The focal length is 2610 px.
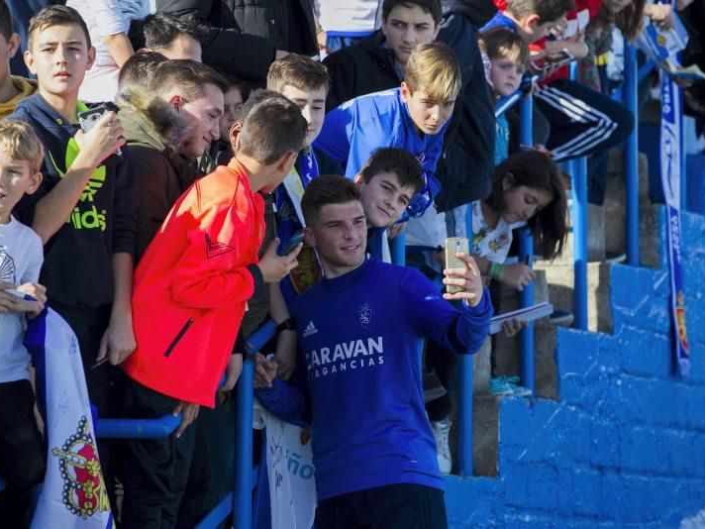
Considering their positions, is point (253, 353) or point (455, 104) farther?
point (455, 104)

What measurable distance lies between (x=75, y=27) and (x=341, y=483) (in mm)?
1508

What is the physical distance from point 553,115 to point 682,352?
2215 millimetres

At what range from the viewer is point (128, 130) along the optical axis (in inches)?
288

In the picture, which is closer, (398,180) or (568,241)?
(398,180)

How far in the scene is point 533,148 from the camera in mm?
11565

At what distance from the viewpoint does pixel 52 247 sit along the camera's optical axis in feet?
21.9

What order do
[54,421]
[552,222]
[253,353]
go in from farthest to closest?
[552,222] → [253,353] → [54,421]

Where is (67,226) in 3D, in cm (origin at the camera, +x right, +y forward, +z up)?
(-73, 670, 10)

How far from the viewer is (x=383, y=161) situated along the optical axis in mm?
8349

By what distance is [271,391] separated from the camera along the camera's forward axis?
7639 millimetres

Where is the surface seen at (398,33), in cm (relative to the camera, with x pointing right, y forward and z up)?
(17, 973, 86)

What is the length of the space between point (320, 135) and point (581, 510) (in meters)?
3.72

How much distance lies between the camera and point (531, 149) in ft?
37.2

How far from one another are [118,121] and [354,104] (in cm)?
236

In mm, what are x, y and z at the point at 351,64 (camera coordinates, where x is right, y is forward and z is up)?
(-6, 9755, 745)

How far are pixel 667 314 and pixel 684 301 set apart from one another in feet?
1.33

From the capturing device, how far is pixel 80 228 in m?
6.74

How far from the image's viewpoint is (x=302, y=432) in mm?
7961

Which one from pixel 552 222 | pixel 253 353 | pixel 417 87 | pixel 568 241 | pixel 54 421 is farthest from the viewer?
pixel 568 241

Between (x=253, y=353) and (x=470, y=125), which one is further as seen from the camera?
(x=470, y=125)

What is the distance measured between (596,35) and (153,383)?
664 cm

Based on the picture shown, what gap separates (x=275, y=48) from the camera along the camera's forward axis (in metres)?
9.35
